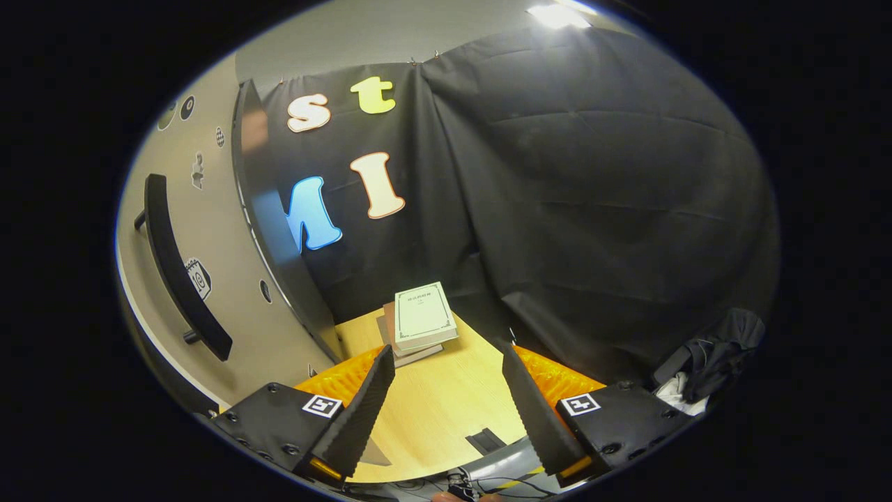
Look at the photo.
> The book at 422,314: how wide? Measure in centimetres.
About 16.5 centimetres.
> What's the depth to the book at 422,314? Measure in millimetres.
Maybe 610 millimetres.
